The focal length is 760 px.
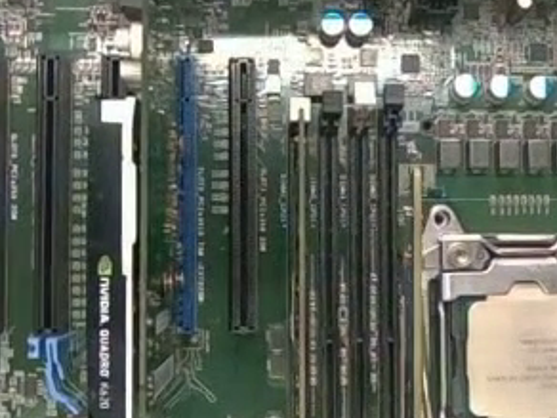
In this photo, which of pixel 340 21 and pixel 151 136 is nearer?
pixel 151 136

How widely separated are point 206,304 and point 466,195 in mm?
96

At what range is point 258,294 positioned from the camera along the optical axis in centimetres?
25.5

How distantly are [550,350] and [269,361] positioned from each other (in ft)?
0.311

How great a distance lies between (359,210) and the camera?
0.255 meters

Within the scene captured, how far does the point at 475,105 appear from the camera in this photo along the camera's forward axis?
0.848 ft

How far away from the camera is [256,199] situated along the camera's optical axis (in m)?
0.256

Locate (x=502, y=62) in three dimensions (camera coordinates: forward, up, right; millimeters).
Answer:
(260, 52, 79)

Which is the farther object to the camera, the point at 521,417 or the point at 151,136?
the point at 521,417

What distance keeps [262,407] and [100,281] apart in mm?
90

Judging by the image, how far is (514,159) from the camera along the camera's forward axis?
0.824ft

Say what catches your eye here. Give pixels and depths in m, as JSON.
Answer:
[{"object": "metal-framed CPU socket", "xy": [529, 357], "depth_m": 0.247}, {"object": "black graphics card", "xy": [115, 264], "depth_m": 0.188}]

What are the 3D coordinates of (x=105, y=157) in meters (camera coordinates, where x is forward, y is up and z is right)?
(0.189, 0.012, -0.041)

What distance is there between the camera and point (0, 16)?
10.29 inches

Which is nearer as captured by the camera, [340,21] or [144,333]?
[144,333]

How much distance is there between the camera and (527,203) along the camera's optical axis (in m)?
0.256

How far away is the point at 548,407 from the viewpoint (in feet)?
0.808

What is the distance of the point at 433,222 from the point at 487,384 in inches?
2.25
